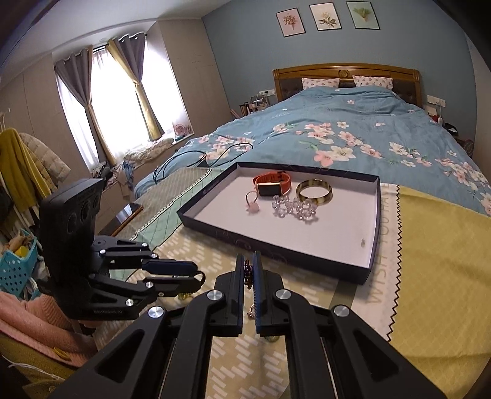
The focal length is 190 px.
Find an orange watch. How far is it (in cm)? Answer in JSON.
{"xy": [266, 184], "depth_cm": 31.7}
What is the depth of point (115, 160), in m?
1.87
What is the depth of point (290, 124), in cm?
83.8
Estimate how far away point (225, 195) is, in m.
0.37
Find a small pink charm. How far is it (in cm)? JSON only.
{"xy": [253, 207], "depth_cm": 31.0}
